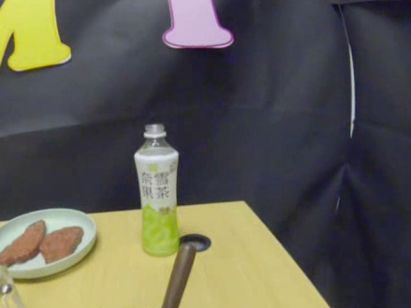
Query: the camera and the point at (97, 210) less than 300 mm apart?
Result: No
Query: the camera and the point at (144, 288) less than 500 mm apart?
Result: Yes
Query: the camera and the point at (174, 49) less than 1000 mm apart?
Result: Yes
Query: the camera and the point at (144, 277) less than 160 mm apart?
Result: No
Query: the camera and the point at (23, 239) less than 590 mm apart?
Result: Yes
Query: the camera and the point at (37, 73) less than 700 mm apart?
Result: Yes
